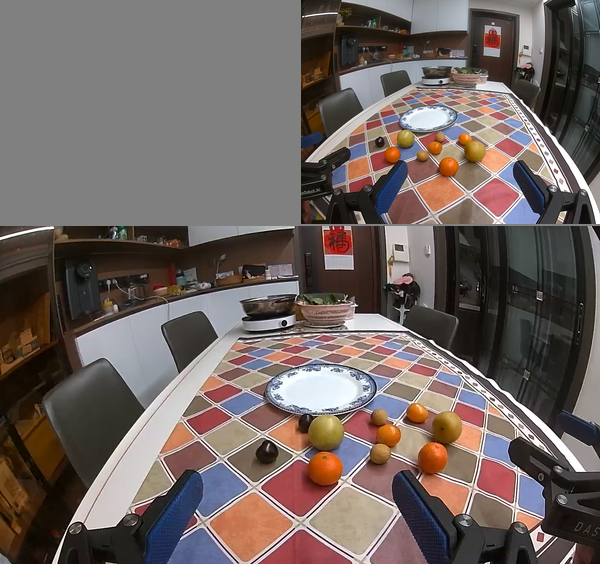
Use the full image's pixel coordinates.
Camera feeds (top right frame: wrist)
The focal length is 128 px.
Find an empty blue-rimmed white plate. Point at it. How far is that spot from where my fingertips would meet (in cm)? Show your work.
Where the fingertips would meet: at (461, 158), depth ≈ 12.9 cm
Empty blue-rimmed white plate: at (428, 125), depth ≈ 42.5 cm
Ahead = object depth - fingertip depth = 42.5 - 12.9 = 29.6 cm
Right of the fingertips ≈ -11.0 cm
Down from the fingertips ≈ -2.8 cm
Straight-line distance = √(ahead² + right² + down²) = √(29.6² + (-11.0)² + (-2.8)²) = 31.7 cm
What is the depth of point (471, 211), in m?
0.179
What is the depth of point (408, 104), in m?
0.609
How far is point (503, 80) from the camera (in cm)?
244.4
